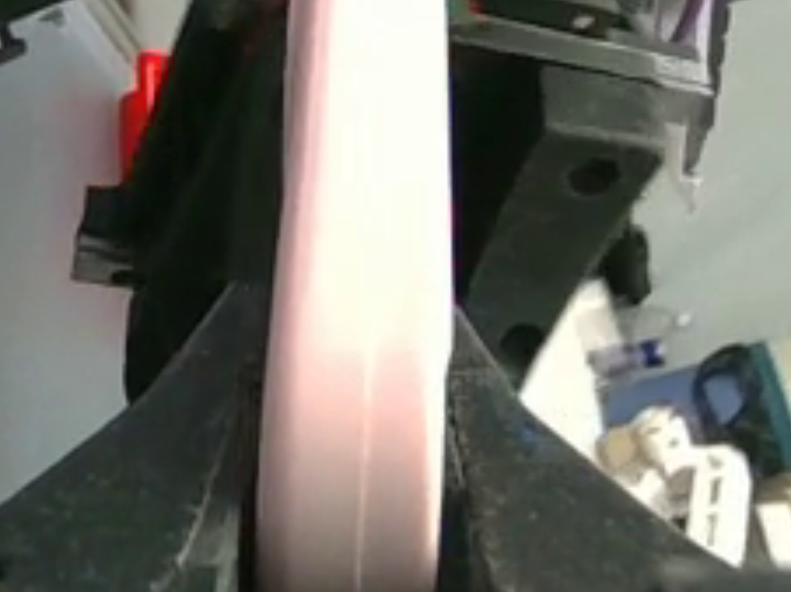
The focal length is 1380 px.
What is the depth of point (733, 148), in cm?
287.6
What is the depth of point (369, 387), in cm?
9.2
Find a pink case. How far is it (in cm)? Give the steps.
Location: (365, 250)
Endpoints: (264, 427), (442, 437)
Size in the image = sqrt((442 - 264)^2 + (437 - 427)^2) = 178 px
True size: about 1.2 cm
Depth = focal length * true size / size in the image = 1380 * 1.2 / 178 = 9.3 cm
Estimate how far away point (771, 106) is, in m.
2.907
